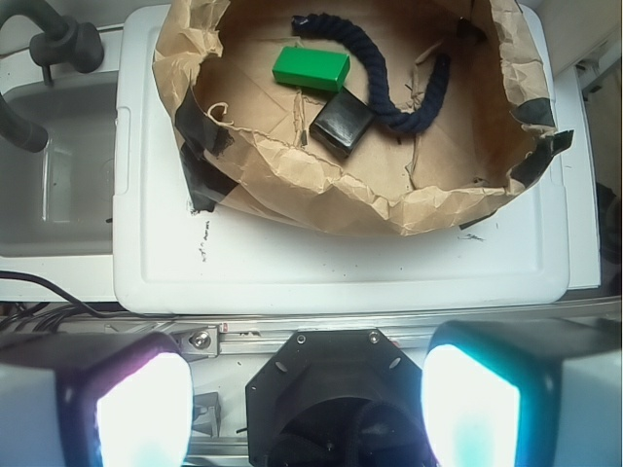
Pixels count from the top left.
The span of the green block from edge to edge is three centimetres.
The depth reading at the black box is twenty-seven centimetres.
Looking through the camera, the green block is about twenty-seven centimetres away.
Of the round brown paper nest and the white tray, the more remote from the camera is the white tray.
